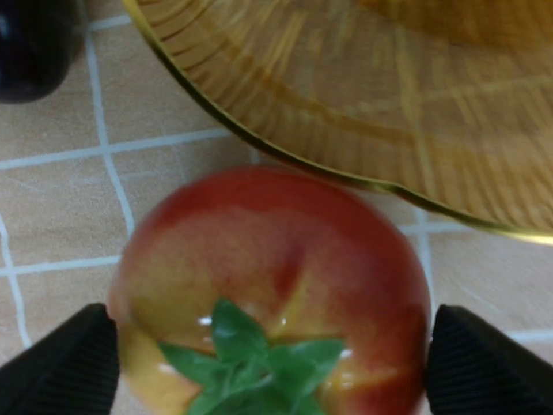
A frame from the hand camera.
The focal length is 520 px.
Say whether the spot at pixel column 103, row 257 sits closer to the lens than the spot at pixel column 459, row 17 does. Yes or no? no
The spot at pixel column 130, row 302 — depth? approx. 10.9 cm
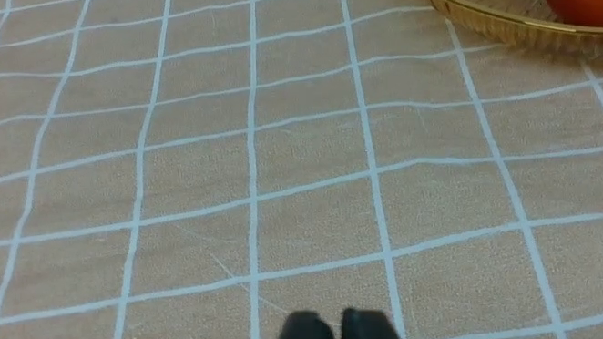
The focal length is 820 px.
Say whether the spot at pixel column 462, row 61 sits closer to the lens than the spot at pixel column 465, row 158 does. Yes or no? no
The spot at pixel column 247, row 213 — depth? approx. 32.0 cm
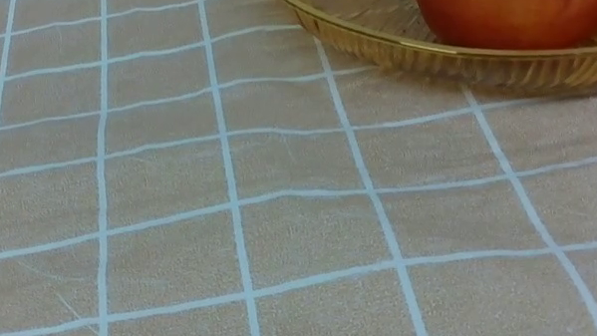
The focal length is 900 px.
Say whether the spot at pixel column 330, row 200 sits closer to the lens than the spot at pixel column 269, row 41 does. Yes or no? yes
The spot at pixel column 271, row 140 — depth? approx. 35.0 cm
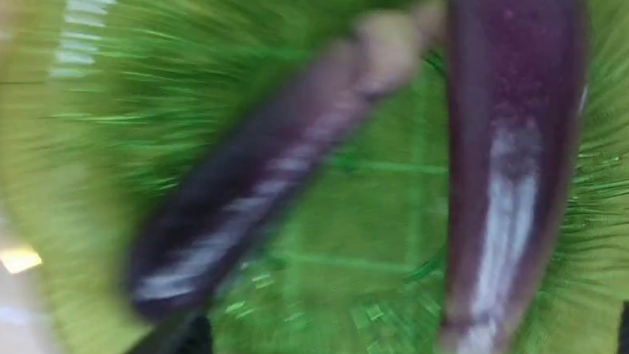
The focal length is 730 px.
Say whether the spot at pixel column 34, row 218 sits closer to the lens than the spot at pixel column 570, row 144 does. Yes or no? no
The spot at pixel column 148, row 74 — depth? approx. 28.5 cm
